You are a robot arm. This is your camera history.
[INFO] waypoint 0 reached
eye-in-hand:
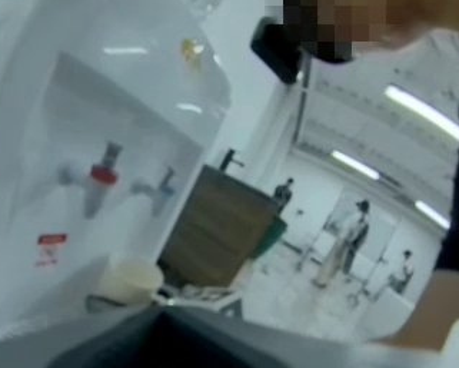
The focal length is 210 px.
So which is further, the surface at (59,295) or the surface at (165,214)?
The surface at (165,214)
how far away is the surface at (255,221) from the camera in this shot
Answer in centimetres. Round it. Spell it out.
One hundred one centimetres
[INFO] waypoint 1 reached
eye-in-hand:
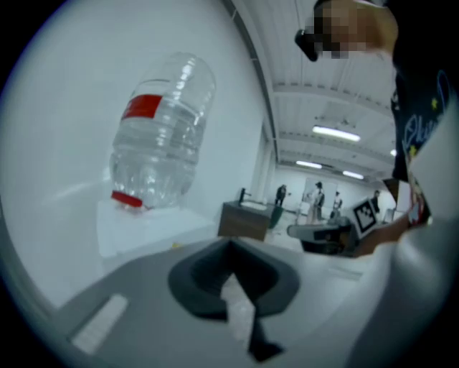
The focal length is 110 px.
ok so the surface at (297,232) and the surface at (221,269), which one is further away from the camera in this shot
The surface at (297,232)
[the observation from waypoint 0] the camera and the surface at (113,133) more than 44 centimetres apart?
No
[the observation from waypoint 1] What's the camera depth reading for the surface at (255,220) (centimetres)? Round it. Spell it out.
Ninety-seven centimetres
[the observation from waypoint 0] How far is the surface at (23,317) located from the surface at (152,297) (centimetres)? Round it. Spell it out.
Seventeen centimetres
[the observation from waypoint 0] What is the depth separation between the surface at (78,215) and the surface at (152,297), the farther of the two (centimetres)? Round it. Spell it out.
Seven centimetres
